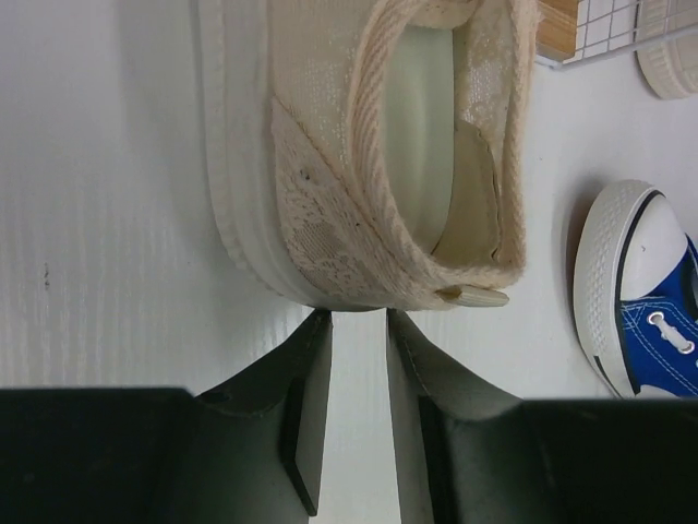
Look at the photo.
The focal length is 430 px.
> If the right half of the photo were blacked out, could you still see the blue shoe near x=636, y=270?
no
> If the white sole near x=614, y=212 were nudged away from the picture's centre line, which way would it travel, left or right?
right
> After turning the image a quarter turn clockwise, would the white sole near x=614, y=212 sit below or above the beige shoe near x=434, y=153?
below
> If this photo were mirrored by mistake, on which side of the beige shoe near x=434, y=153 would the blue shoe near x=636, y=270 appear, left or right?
left
